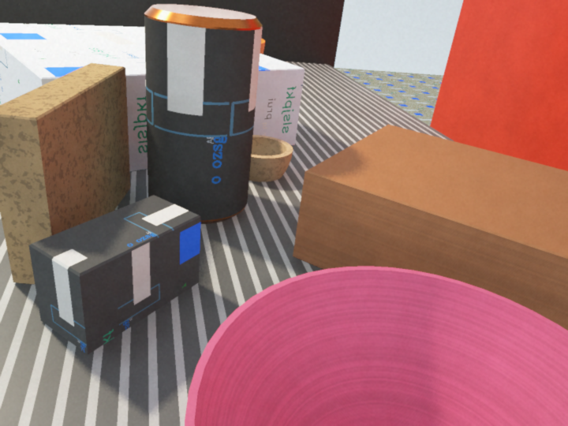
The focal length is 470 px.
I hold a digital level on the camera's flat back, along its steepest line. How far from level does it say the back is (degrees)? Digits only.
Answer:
63
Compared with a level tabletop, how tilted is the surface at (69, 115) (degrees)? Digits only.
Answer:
90
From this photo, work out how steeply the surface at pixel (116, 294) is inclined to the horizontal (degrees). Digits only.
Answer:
90
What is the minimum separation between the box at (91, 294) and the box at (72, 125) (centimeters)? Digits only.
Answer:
1.5
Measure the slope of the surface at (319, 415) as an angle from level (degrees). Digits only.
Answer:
52
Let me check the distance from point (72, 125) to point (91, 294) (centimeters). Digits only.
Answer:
8.8
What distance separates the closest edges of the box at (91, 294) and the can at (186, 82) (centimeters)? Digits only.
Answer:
4.1
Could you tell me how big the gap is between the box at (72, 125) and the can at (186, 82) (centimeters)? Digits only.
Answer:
1.7
